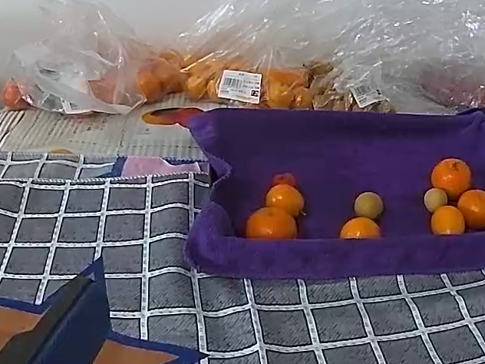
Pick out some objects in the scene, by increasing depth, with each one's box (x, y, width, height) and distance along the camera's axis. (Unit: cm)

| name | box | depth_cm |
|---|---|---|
| orange fruit | [246, 207, 52, 33] | 37.4 |
| orange fruit | [339, 217, 42, 22] | 38.4 |
| orange fruit | [431, 205, 36, 30] | 40.8 |
| orange fruit | [265, 184, 40, 34] | 41.1 |
| green round fruit | [354, 191, 30, 29] | 42.5 |
| orange fruit | [431, 158, 40, 42] | 45.7 |

